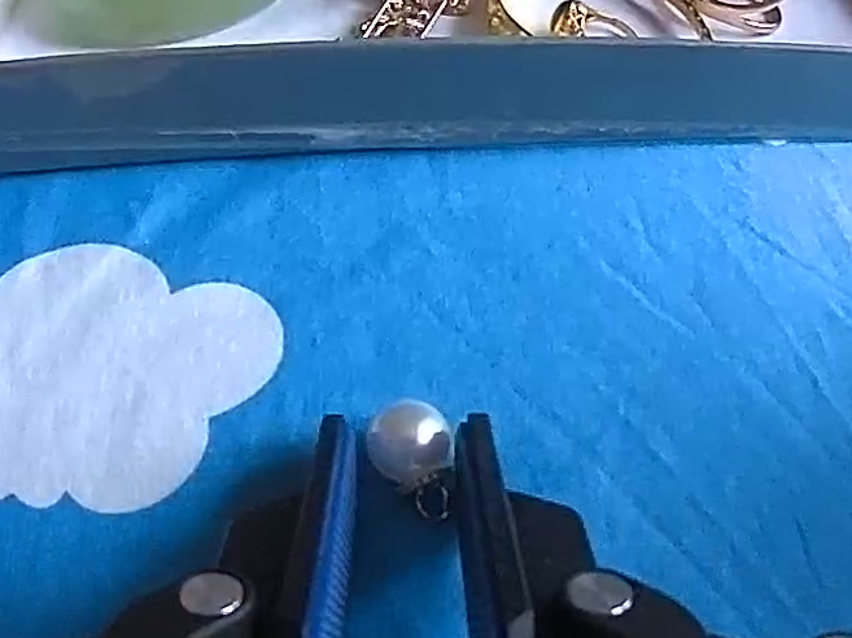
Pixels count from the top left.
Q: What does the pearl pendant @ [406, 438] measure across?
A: 13 millimetres.
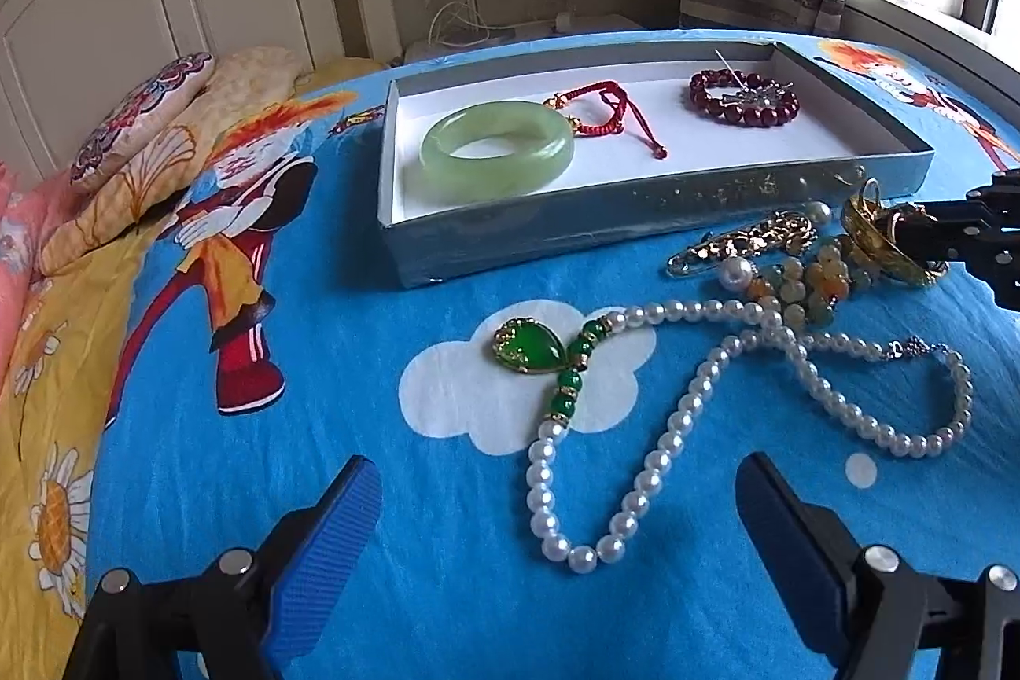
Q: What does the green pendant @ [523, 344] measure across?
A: 25 millimetres.
